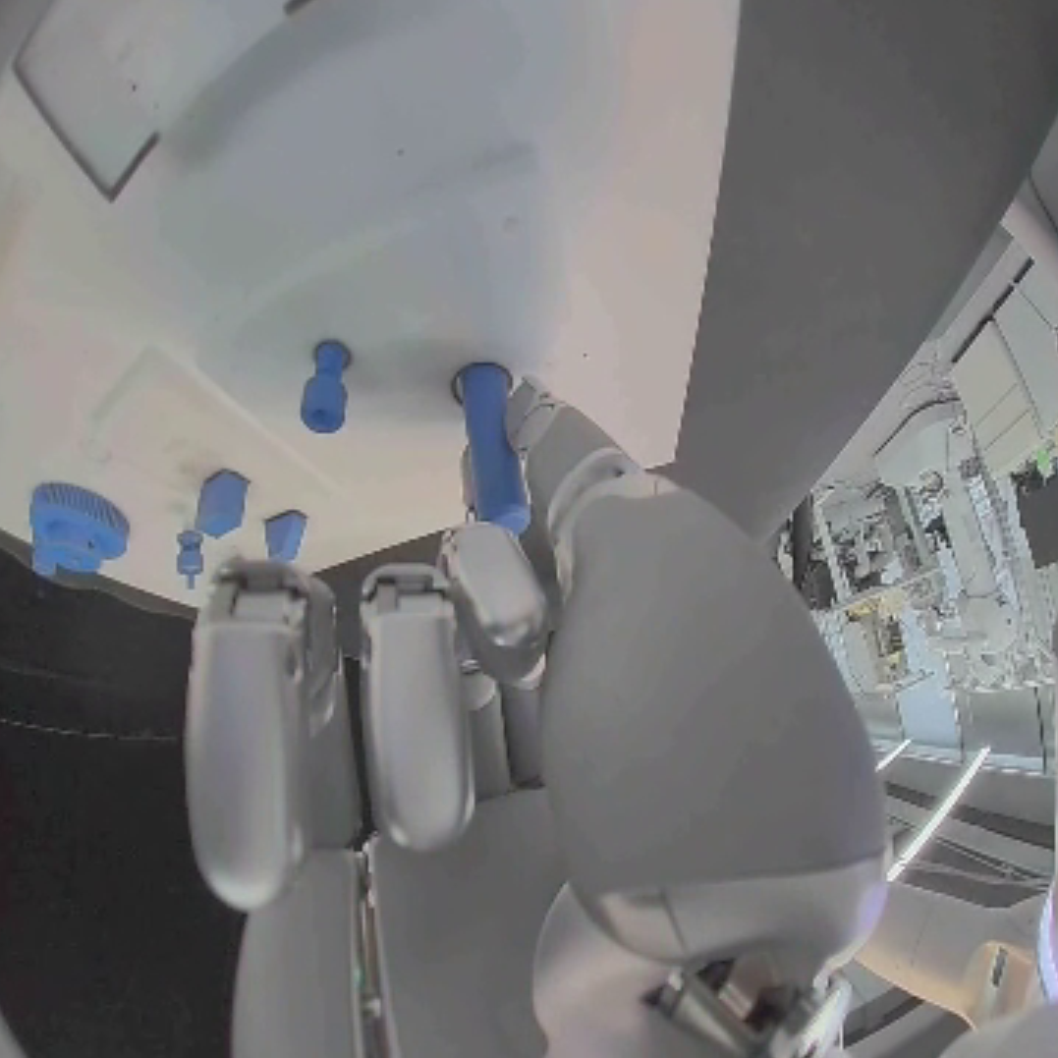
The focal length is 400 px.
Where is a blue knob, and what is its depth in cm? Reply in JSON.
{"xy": [325, 396], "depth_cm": 9.3}
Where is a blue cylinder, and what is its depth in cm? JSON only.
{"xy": [484, 440], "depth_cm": 11.9}
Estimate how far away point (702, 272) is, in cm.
11.6
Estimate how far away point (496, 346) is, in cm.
12.2
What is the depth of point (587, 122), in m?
0.071
